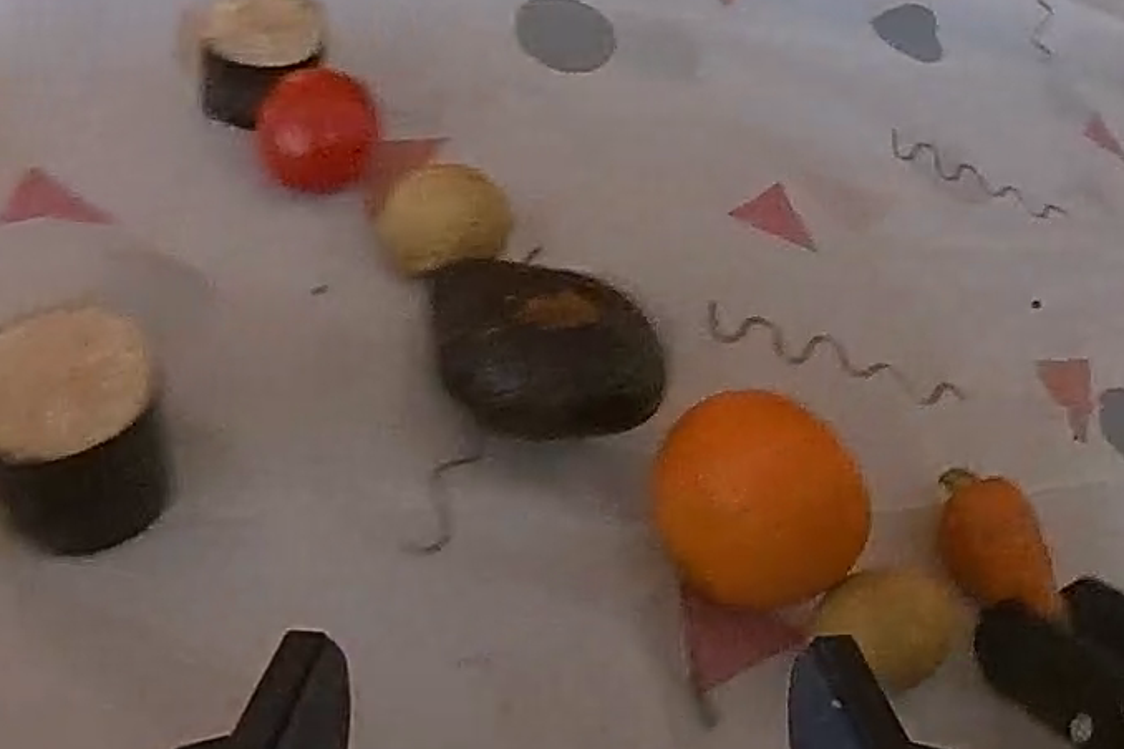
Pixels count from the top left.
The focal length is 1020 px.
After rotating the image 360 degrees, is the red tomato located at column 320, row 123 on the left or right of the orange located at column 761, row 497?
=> Left
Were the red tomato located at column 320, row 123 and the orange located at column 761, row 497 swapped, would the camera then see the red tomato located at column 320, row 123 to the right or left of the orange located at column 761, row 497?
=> Right
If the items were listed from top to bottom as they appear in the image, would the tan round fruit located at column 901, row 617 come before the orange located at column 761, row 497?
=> No
